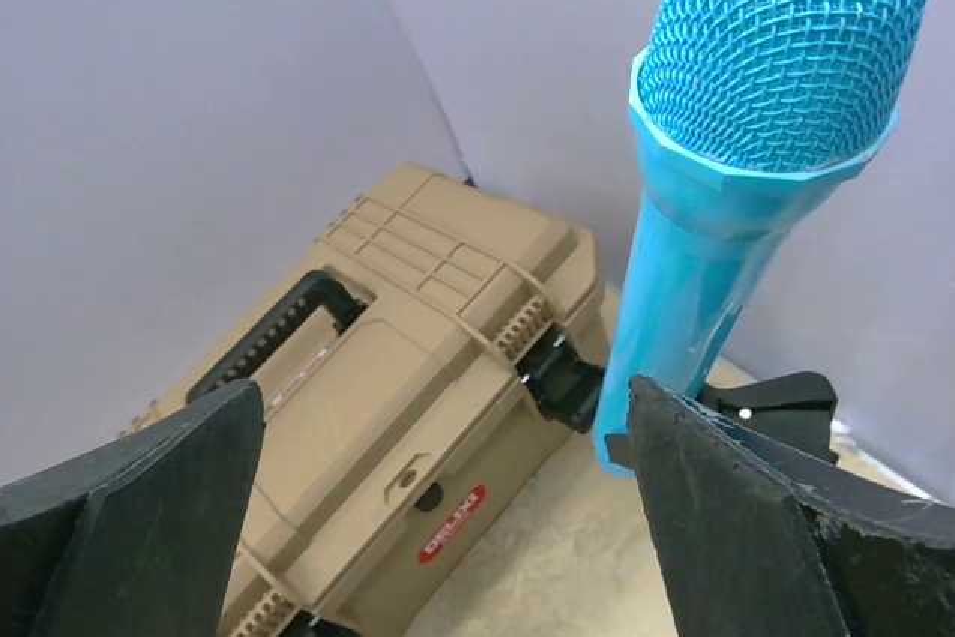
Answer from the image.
Is it wrong to say the handle seen at (319,290) isn't to the right of the blue microphone seen at (771,65)? Answer in JSON.

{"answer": "no"}

A vertical partition drawn in the image halfway between the blue microphone seen at (771,65) and the handle seen at (319,290) splits the picture in two. Which part holds the blue microphone seen at (771,65): left or right? Answer in JSON.

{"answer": "right"}

